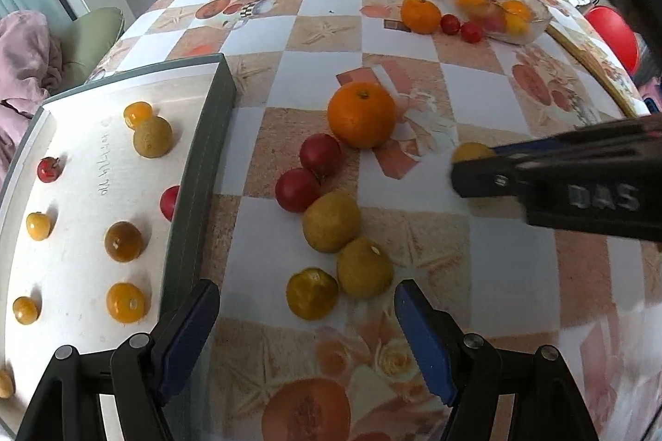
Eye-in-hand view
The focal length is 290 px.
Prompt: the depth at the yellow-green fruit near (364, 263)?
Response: approximately 11.4 centimeters

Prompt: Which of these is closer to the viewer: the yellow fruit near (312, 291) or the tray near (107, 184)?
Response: the yellow fruit

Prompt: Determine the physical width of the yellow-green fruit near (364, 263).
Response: approximately 2.4 centimeters

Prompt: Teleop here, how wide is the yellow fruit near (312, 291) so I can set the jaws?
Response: approximately 2.2 centimeters

